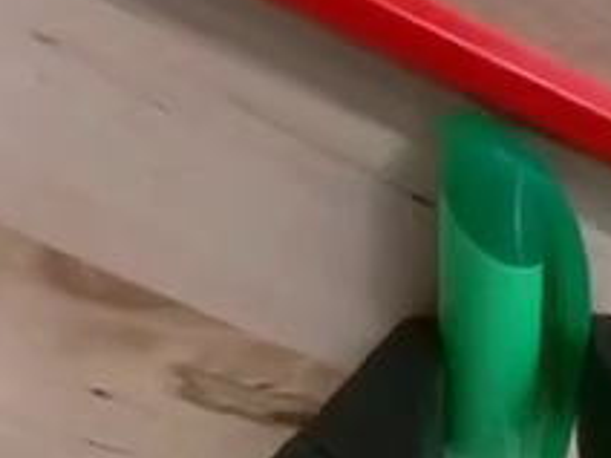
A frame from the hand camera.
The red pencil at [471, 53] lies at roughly 0.093 meters from the camera.
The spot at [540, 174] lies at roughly 0.095 meters from the camera.
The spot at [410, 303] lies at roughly 0.109 meters from the camera.
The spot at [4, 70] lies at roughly 0.102 meters from the camera.
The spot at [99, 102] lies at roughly 0.103 meters from the camera.
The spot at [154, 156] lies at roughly 0.105 meters from the camera.
